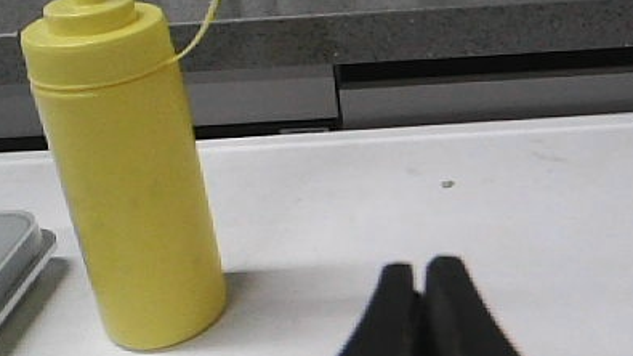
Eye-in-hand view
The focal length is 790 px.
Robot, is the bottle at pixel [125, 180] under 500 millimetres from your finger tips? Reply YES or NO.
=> YES
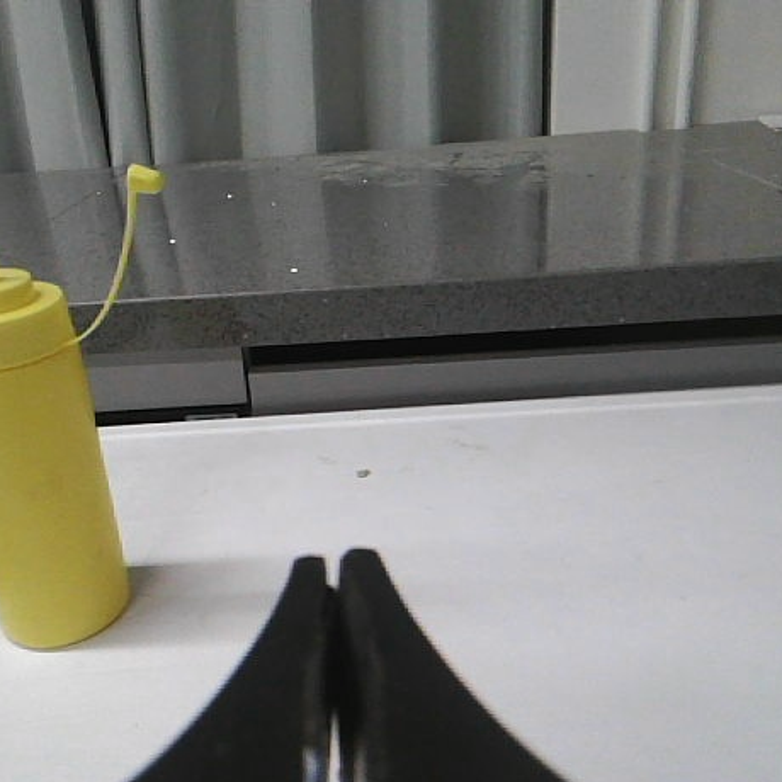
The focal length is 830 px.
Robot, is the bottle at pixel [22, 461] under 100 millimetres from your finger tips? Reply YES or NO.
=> NO
